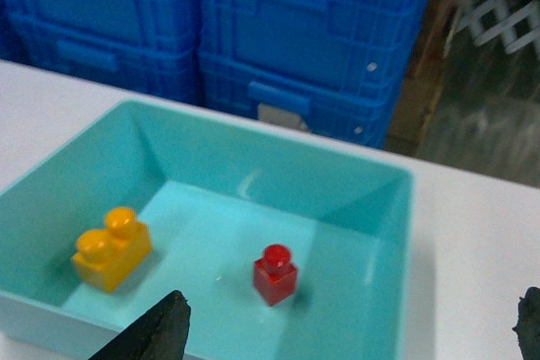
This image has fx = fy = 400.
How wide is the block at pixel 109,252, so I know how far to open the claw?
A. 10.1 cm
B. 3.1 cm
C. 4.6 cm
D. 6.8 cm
D. 6.8 cm

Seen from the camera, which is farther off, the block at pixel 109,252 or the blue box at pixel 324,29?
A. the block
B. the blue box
B. the blue box

